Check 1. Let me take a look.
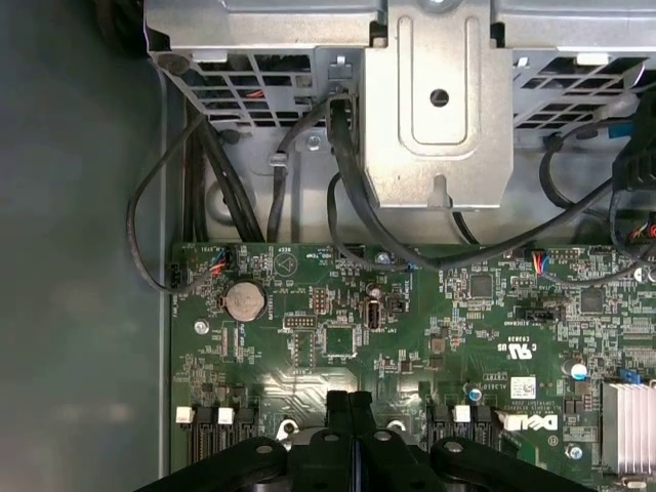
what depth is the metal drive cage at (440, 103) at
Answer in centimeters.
13.2
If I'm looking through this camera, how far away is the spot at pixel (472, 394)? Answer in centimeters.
20.4
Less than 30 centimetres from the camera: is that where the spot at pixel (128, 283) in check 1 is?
Yes.
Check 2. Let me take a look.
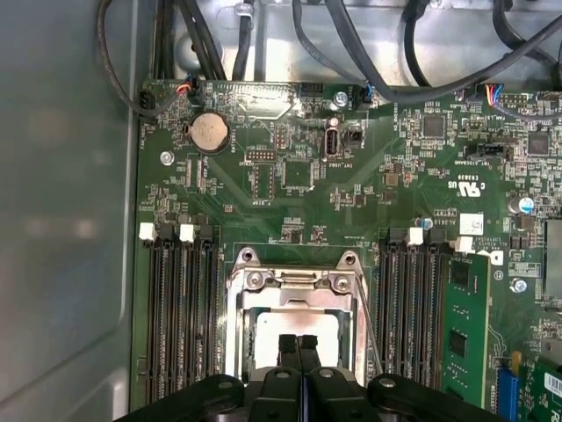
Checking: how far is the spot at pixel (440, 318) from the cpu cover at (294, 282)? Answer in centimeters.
8.0
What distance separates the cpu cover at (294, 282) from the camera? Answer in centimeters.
18.4
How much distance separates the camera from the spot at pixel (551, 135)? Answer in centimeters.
19.0
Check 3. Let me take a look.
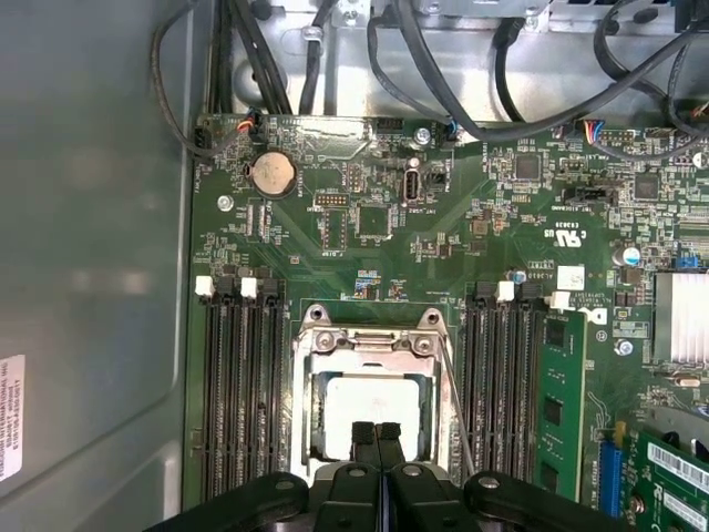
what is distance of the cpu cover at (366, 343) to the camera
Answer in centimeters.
20.6
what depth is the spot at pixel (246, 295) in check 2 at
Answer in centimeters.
18.5
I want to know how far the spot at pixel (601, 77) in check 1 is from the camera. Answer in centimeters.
15.4
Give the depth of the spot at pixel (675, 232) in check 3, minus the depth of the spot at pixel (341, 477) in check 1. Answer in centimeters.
12.4
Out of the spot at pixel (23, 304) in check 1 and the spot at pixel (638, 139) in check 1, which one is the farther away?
spot at pixel (638, 139) in check 1
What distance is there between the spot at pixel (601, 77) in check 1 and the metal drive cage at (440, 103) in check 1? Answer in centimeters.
7.4
